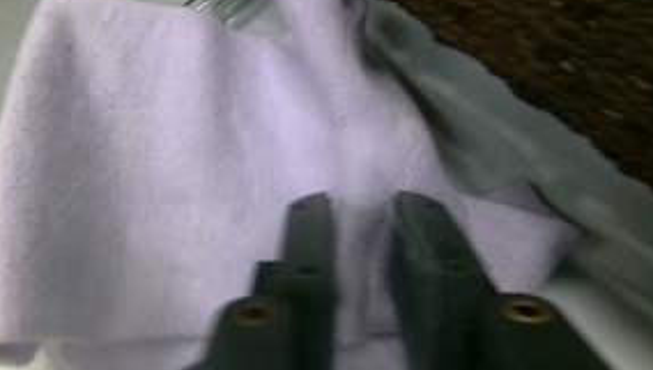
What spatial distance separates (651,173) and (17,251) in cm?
13.4

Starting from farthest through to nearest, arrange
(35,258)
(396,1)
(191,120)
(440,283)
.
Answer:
(396,1)
(191,120)
(35,258)
(440,283)

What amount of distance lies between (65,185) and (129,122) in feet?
0.064

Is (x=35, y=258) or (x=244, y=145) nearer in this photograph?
(x=35, y=258)

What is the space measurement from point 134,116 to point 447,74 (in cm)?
8.3

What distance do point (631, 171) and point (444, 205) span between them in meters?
0.059

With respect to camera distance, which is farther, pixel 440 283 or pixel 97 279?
pixel 97 279

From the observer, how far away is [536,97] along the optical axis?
0.127 m

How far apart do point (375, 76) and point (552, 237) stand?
5.2cm

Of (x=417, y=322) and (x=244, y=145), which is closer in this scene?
(x=417, y=322)

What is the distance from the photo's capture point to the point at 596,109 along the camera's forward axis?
0.379 ft

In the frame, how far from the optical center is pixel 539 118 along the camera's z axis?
132mm

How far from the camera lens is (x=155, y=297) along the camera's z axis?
0.319 feet

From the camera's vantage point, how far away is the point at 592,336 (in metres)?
0.110

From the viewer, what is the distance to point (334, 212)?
93mm

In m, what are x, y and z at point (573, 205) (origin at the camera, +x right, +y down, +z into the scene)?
(0.060, 0.005, 0.122)

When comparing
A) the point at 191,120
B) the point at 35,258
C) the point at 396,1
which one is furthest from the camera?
the point at 396,1

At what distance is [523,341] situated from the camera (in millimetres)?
61

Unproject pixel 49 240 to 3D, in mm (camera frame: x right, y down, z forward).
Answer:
(-52, 10, 93)

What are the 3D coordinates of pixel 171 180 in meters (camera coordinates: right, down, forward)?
(-0.033, -0.001, 0.105)

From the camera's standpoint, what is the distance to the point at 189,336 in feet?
0.309

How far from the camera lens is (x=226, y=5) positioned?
157 millimetres

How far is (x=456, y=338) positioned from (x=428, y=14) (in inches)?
3.79
